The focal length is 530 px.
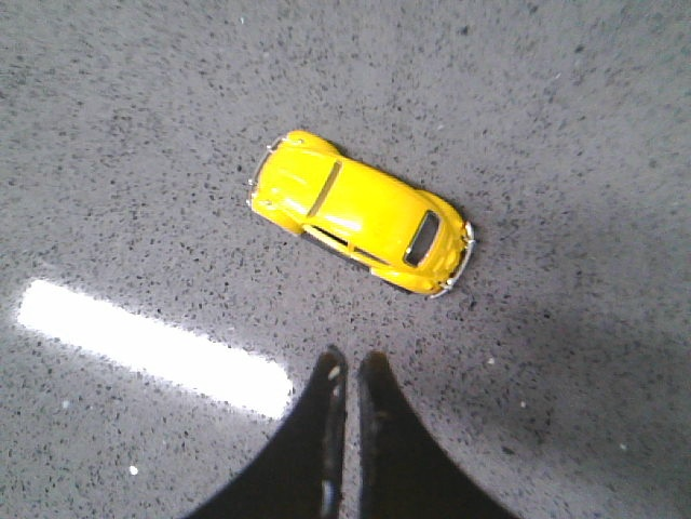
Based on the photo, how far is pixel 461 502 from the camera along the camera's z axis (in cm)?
6.6

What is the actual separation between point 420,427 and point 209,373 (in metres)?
0.20

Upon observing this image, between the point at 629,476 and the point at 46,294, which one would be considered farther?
the point at 46,294

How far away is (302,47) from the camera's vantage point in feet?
0.94

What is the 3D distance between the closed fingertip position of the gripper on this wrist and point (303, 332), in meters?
0.15

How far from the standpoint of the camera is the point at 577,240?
0.26m

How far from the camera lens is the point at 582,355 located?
25.8 centimetres

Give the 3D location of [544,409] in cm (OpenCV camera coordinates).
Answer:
(9.4, 7.7, 25.6)

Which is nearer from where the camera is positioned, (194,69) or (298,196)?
(298,196)

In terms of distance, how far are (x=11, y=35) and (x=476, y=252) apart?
0.927ft

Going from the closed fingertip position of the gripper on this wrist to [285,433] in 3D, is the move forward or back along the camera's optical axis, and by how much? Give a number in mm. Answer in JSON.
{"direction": "back", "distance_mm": 36}

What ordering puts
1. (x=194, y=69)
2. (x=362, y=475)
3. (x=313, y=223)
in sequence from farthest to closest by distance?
(x=194, y=69) → (x=313, y=223) → (x=362, y=475)

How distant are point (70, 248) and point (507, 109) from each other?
239 mm

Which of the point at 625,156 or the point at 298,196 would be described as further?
the point at 625,156

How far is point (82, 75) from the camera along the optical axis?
0.956 ft

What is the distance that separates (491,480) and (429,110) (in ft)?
0.61

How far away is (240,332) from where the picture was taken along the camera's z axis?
269 millimetres

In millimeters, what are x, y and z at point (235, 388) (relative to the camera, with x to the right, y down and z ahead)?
(-57, 70, 266)

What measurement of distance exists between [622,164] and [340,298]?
0.16m

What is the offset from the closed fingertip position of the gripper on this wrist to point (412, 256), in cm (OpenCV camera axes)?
(2.8, -2.8, 11.8)

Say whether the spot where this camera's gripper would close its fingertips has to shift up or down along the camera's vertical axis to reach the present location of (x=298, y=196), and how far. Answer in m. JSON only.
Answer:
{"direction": "up", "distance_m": 0.056}

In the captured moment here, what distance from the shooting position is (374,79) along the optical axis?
28.1cm

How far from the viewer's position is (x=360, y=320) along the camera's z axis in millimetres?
266

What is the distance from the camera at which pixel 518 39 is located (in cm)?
27.9

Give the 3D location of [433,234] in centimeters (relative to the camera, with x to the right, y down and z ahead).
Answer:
(3.8, -0.6, 23.7)

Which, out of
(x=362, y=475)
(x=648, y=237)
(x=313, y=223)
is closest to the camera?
(x=362, y=475)

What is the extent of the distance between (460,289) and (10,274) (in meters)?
0.23
